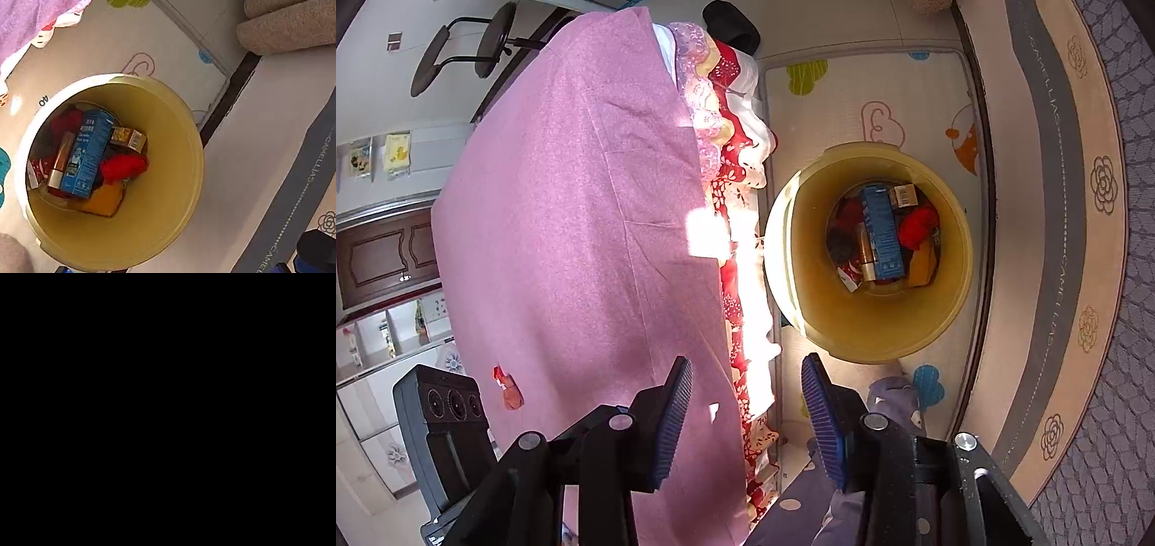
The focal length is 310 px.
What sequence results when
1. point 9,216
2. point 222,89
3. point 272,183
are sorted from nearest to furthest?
point 272,183 → point 9,216 → point 222,89

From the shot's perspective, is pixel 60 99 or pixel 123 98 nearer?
pixel 60 99

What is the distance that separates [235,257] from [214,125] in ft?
1.281

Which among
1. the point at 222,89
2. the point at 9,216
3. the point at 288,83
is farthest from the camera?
the point at 222,89

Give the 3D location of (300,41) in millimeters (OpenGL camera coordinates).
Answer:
(294, 225, -639)

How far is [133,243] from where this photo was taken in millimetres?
468

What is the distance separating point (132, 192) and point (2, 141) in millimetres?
290

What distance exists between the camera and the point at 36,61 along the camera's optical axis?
0.591 metres

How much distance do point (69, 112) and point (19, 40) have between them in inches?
14.44

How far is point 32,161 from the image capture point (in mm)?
565

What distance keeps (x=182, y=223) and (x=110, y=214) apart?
178 millimetres

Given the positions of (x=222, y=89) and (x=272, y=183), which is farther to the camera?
(x=222, y=89)

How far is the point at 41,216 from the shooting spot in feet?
1.469

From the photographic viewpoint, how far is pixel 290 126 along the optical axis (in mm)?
559

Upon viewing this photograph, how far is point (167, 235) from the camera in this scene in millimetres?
462

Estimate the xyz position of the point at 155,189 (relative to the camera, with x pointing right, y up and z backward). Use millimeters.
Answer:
(-23, -96, -565)

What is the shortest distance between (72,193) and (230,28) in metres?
0.621

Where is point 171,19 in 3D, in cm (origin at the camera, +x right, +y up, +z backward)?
(0.7, 29.6, -74.4)

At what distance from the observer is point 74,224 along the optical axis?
0.542 metres

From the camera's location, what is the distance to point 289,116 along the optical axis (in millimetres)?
579

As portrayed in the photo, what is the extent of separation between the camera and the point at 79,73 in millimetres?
638

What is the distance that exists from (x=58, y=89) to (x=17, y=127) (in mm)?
115

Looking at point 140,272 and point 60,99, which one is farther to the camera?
point 140,272
